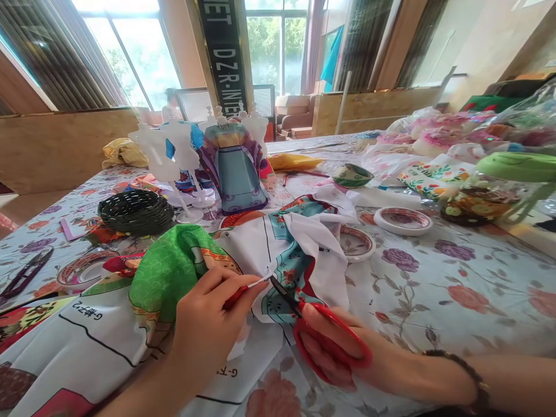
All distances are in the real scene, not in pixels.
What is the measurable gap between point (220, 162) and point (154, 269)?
256mm

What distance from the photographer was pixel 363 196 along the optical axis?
450 millimetres

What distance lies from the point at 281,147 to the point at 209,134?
0.79 metres

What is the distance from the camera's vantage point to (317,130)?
2.64m

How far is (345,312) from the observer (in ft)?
0.60

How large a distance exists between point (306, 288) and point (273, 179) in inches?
17.75

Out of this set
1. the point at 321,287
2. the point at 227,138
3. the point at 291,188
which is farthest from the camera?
the point at 291,188

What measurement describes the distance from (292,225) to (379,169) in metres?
0.43

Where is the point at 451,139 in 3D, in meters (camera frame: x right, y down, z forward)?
(0.463, -0.247, 0.548)

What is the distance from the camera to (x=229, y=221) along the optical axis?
388mm

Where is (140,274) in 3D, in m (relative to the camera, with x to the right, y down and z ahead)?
(-0.150, 0.095, 0.186)

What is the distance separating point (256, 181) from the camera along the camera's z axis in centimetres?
39.2

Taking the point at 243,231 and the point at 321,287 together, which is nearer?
the point at 321,287

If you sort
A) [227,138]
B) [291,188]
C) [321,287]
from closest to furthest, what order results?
[321,287]
[227,138]
[291,188]

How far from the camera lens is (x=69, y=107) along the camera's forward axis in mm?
1630

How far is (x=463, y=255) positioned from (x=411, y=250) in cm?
7.3

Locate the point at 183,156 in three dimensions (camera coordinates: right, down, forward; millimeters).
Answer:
(-196, -145, 370)

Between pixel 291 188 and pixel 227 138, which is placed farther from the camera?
pixel 291 188

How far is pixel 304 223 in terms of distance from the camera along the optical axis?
30.6 centimetres

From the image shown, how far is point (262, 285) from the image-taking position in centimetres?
19.3

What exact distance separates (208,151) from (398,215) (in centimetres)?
41.7

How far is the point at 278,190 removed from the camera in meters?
0.54
